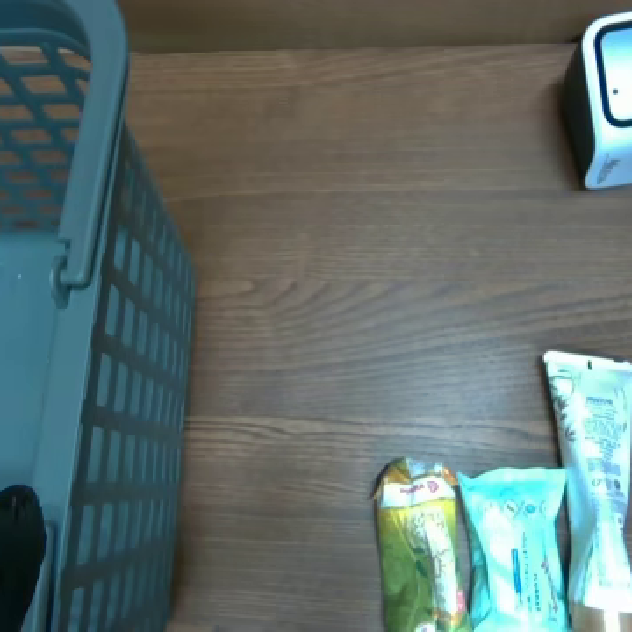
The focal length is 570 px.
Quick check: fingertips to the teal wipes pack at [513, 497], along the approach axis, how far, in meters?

0.254 meters.

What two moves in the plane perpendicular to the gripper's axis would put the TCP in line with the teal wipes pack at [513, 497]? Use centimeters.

Right: 13.4 centimeters, down: 23.8 centimeters.

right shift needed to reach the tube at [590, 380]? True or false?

True.

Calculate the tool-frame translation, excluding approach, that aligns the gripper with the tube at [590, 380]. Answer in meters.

Right: 0.204 meters, down: 0.172 meters.

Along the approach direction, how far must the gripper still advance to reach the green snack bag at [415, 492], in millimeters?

250 millimeters.

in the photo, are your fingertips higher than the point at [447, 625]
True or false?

True.

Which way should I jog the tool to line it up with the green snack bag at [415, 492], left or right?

Right.

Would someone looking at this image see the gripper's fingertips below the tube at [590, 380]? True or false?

True.

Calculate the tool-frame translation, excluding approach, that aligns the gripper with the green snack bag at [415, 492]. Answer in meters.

Right: 0.059 meters, down: 0.229 meters.

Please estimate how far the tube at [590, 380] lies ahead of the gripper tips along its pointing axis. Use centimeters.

31.5 centimeters.

